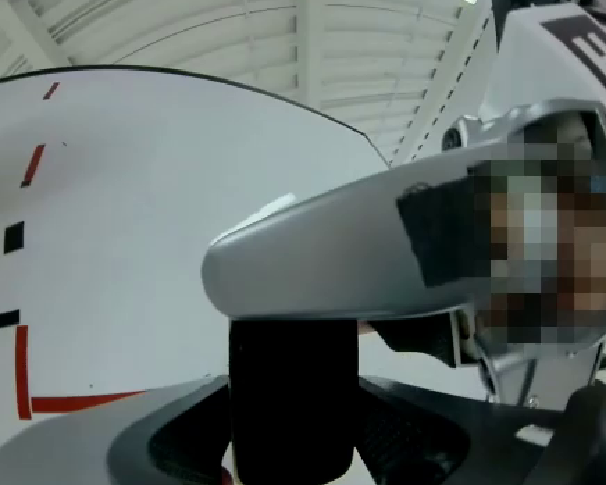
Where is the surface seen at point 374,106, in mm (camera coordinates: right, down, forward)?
(805, -1547, 2178)

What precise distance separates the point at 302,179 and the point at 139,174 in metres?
0.215

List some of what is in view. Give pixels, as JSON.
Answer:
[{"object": "short black cylindrical whiteboard marker", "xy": [289, 398]}]

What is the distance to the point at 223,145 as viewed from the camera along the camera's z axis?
10.51 inches

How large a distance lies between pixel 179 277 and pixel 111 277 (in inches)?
2.04

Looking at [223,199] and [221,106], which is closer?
[223,199]

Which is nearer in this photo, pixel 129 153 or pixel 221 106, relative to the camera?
pixel 129 153

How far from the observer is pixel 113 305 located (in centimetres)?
10.8

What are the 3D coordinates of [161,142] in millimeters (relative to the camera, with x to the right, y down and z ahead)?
(-164, -126, 215)

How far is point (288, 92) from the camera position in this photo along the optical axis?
1.703m

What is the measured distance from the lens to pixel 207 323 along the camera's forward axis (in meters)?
0.139

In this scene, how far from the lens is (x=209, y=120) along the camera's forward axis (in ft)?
0.939

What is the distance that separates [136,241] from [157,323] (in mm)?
71

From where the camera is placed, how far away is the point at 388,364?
0.681 feet

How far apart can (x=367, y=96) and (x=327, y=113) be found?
476 millimetres

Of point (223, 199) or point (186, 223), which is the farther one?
point (223, 199)

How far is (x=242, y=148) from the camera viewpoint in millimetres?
286

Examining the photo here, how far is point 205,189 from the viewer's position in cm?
20.9
